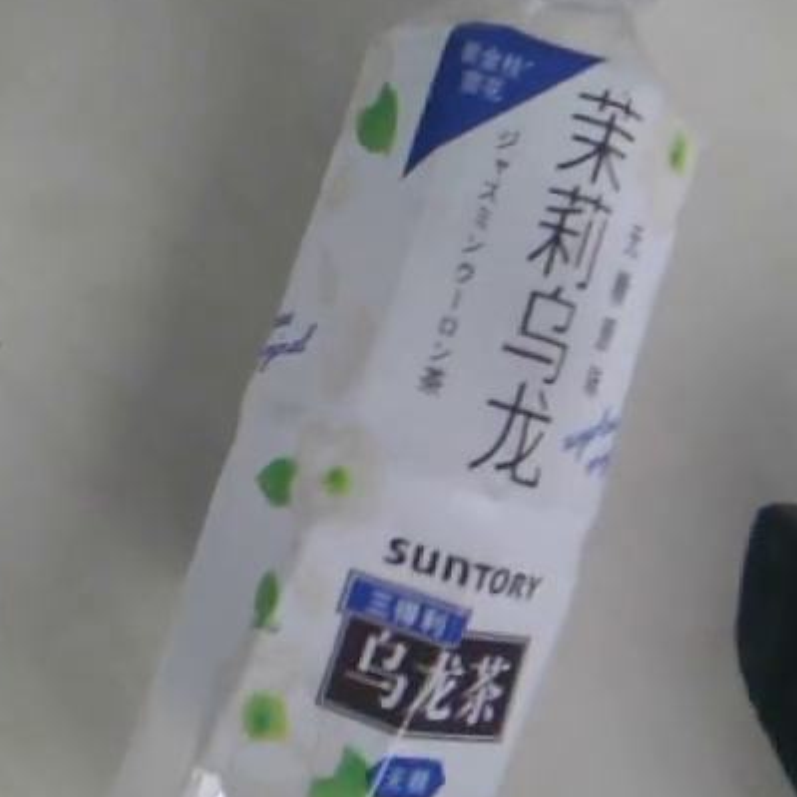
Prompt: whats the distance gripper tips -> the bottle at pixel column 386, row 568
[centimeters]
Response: Around 3.0 cm

